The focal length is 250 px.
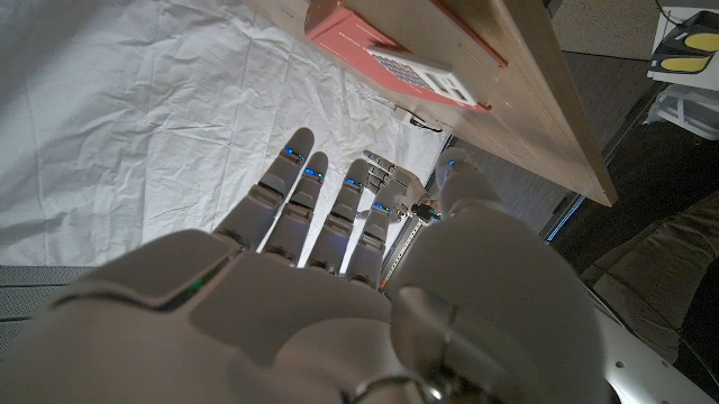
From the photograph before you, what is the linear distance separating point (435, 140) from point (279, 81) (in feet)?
2.667

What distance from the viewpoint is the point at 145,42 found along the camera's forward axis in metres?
0.593

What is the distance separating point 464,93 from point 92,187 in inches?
37.14

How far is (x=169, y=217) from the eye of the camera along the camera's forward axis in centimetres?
81.4

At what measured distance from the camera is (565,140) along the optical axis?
1.075ft

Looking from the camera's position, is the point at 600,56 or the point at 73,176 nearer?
the point at 73,176

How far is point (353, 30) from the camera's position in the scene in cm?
20.5

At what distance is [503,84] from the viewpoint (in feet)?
0.871

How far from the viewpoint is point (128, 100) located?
2.081 feet

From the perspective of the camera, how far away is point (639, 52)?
1431 millimetres

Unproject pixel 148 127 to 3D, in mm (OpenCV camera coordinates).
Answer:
(-561, -204, 679)

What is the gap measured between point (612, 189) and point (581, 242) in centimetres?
144.7

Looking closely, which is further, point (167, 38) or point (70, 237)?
point (70, 237)

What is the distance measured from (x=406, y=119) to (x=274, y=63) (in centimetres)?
54.5

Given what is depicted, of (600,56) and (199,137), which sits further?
(600,56)

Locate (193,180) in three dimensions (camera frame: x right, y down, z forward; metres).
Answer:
(-0.515, -0.083, 0.798)

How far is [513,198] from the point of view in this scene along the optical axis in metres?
1.927
